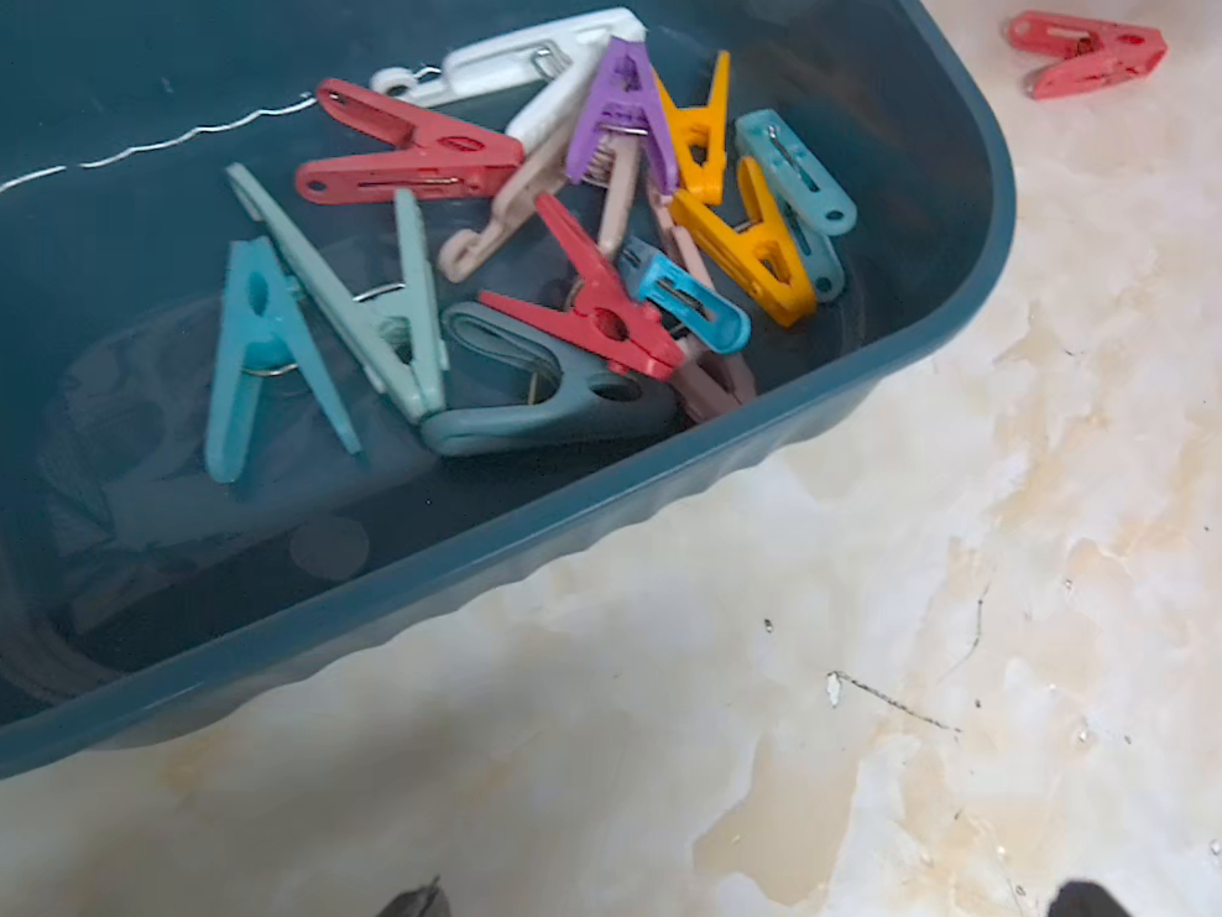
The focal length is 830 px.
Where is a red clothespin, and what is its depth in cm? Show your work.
Location: (1087, 51)
Edge pixels: (1033, 55), (1166, 55)
Size in pixels = 1166 − 1033 = 133 px
Real size ≈ 4.5 cm
Distance from the camera = focal length × real size ÷ size in pixels = 830 × 4.5 ÷ 133 = 28.1 cm
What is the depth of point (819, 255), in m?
0.234
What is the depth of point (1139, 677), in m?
0.217
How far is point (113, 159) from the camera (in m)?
0.209
